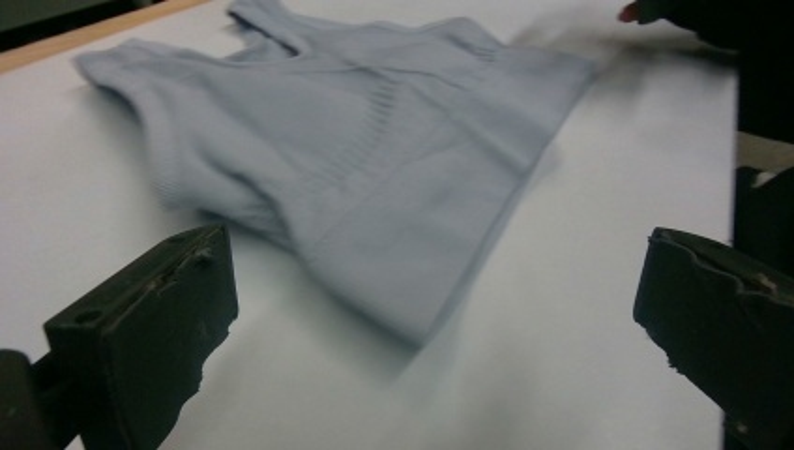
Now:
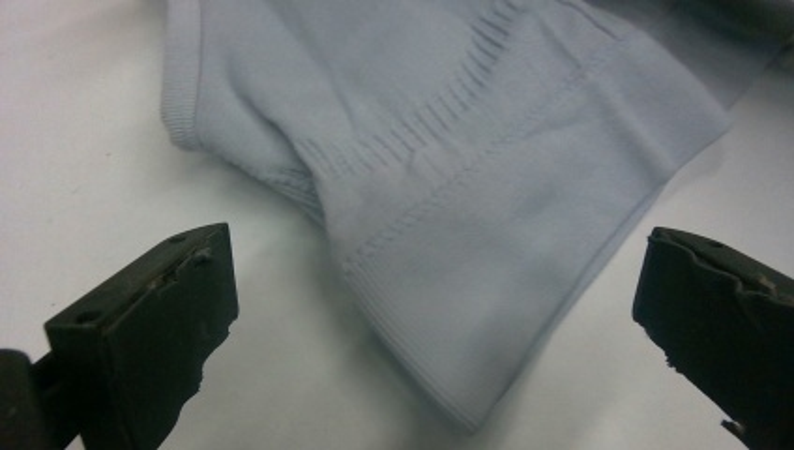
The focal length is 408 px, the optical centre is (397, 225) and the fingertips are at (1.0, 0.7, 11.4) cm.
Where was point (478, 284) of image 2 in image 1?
[406, 252]
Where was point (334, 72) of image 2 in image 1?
[276, 140]
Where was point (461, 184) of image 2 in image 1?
[381, 193]
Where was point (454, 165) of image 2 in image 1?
[373, 183]
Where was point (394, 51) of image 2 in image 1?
[316, 121]
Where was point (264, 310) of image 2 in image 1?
[251, 314]
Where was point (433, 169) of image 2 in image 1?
[359, 187]
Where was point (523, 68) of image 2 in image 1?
[408, 117]
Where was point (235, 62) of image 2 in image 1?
[202, 143]
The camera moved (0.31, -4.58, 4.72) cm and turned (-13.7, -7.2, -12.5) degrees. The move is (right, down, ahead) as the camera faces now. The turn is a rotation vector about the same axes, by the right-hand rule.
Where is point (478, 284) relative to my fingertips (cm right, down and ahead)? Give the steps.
In image 1: (406, 252)
Lens distortion: small
Corrected for the turn = (406, 252) rotated by (13.7, 7.2, 12.5) degrees = (463, 161)
Parallax in y = 161 - 284 = -123 px
Pixels from centre = 161 - 225 = -64 px
Depth = (focal length · move down - pixels from centre · move ahead) / parallax = (408 · (-4.58) - (-64) · 4.72) / (-123) = (-1868.64 - (-302.08)) / (-123) = -1566.56 / (-123) = 12.7 cm
Right of the camera = (x - centre x) · depth / focal length = (478 - 397) · 12.7 / 408 = 2.5 cm
Down from the camera = (y - centre y) · depth / focal length = (284 - 225) · 12.7 / 408 = 1.8 cm
From the fingertips = (right, down, depth) - fingertips = (2.5, 1.8, 12.7) - (1.0, 0.7, 11.4) = (1.5, 1.1, 1.3) cm
Would closing now pinch that exact spot? maybe
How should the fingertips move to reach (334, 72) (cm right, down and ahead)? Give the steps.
In image 1: (276, 140)
Lens distortion: small
Corrected for the turn = (276, 140) rotated by (13.7, 7.2, 12.5) degrees = (355, 14)
Parallax in y = 14 - 72 = -58 px
Pixels from centre = 14 - 225 = -211 px
Depth = (focal length · move down - pixels from centre · move ahead) / parallax = (408 · (-4.58) - (-211) · 4.72) / (-58) = (-1868.64 - (-995.92)) / (-58) = -872.72 / (-58) = 15.0 cm
Right of the camera = (x - centre x) · depth / focal length = (334 - 397) · 15.0 / 408 = -2.3 cm
Down from the camera = (y - centre y) · depth / focal length = (72 - 225) · 15.0 / 408 = -5.6 cm
From the fingertips = (right, down, depth) - fingertips = (-2.3, -5.6, 15.0) - (1.0, 0.7, 11.4) = (-3.3, -6.3, 3.6) cm
Would closing now pinch that exact spot? no
